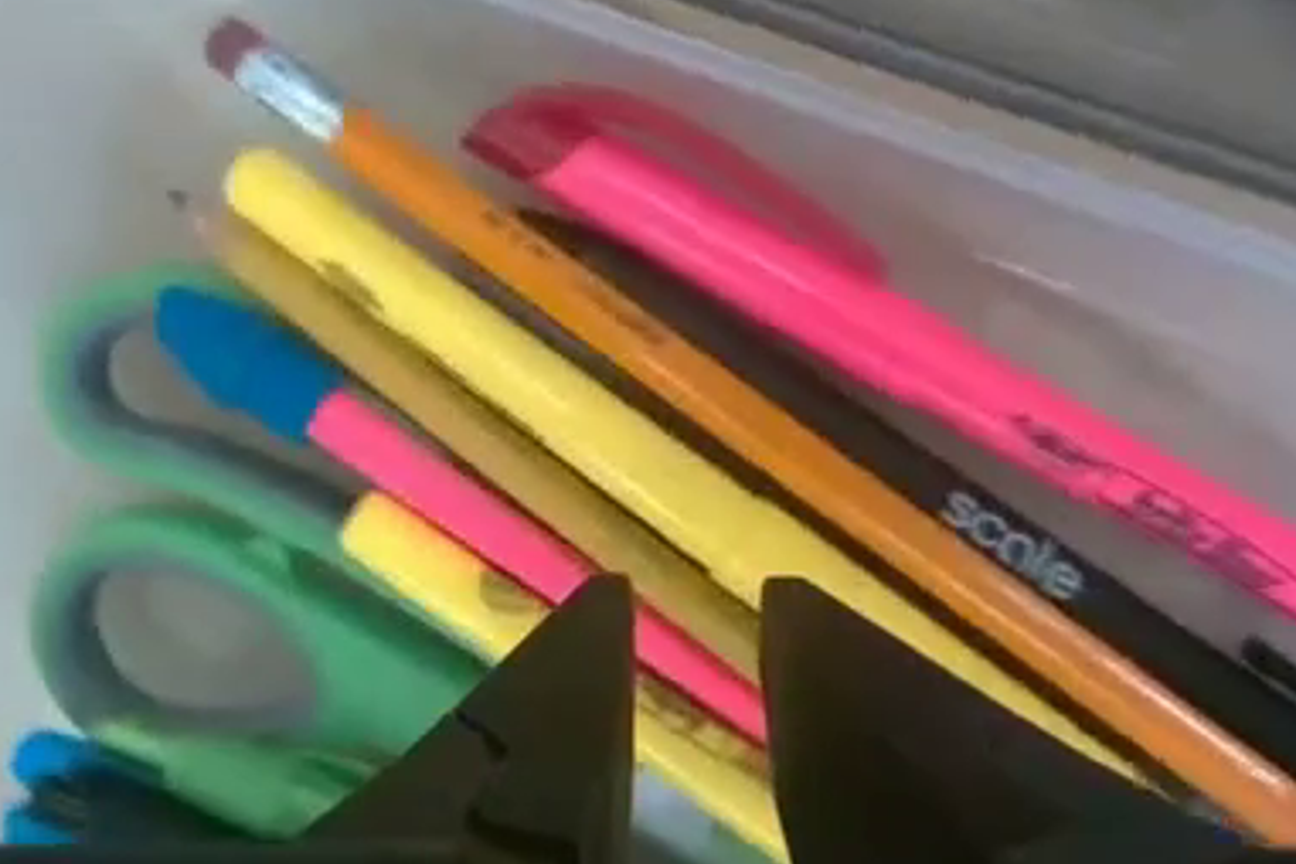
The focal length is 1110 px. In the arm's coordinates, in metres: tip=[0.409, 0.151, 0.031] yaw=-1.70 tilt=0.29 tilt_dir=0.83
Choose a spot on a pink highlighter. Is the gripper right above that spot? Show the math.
Pink highlighter: at (971, 392)
Spot straight below the gripper: (730, 532)
Error right in the picture ≈ 0.028 m
Error up in the picture ≈ 0.018 m
Picture right, in the arm's axes = (cos(yaw), sin(yaw)) = (cos(-1.70), sin(-1.70)) = (-0.129, -0.992)
Picture up, in the arm's axes = (-sin(yaw), cos(yaw)) = (0.992, -0.129)
Move = error right × picture right + error up × picture up = 0.028 × (-0.129, -0.992) + 0.018 × (0.992, -0.129) = (0.014, -0.030) m
New position = tip + move = (0.409, 0.151) + (0.014, -0.030) = (0.423, 0.121) m
Length of the move = √(0.014² + (-0.030)²) = 0.033 m
Lined up (within 0.02 m)? 0.033 ≥ 0.02, so no
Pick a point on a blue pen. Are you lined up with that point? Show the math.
Blue pen: at (236, 355)
Spot straight below the gripper: (730, 532)
Error right in the picture ≈ -0.070 m
Error up in the picture ≈ 0.018 m
Picture right, in the arm's axes = (cos(yaw), sin(yaw)) = (cos(-1.70), sin(-1.70)) = (-0.129, -0.992)
Picture up, in the arm's axes = (-sin(yaw), cos(yaw)) = (0.992, -0.129)
Move = error right × picture right + error up × picture up = -0.070 × (-0.129, -0.992) + 0.018 × (0.992, -0.129) = (0.027, 0.067) m
New position = tip + move = (0.409, 0.151) + (0.027, 0.067) = (0.436, 0.218) m
Length of the move = √(0.027² + 0.067²) = 0.072 m
Lined up (within 0.02 m)? 0.072 ≥ 0.02, so no
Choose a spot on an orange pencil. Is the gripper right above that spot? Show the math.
Orange pencil: at (624, 324)
Spot straight below the gripper: (730, 532)
Error right in the picture ≈ -0.014 m
Error up in the picture ≈ 0.024 m
Picture right, in the arm's axes = (cos(yaw), sin(yaw)) = (cos(-1.70), sin(-1.70)) = (-0.129, -0.992)
Picture up, in the arm's axes = (-sin(yaw), cos(yaw)) = (0.992, -0.129)
Move = error right × picture right + error up × picture up = -0.014 × (-0.129, -0.992) + 0.024 × (0.992, -0.129) = (0.026, 0.011) m
New position = tip + move = (0.409, 0.151) + (0.026, 0.011) = (0.435, 0.162) m
Length of the move = √(0.026² + 0.011²) = 0.028 m
Lined up (within 0.02 m)? 0.028 ≥ 0.02, so no
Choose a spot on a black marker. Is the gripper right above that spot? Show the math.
Black marker: at (1097, 610)
Spot straight below the gripper: (730, 532)
Error right in the picture ≈ 0.044 m
Error up in the picture ≈ -0.008 m
Picture right, in the arm's axes = (cos(yaw), sin(yaw)) = (cos(-1.70), sin(-1.70)) = (-0.129, -0.992)
Picture up, in the arm's axes = (-sin(yaw), cos(yaw)) = (0.992, -0.129)
Move = error right × picture right + error up × picture up = 0.044 × (-0.129, -0.992) + (-0.008) × (0.992, -0.129) = (-0.014, -0.043) m
New position = tip + move = (0.409, 0.151) + (-0.014, -0.043) = (0.395, 0.108) m
Length of the move = √((-0.014)² + (-0.043)²) = 0.045 m
Lined up (within 0.02 m)? 0.045 ≥ 0.02, so no
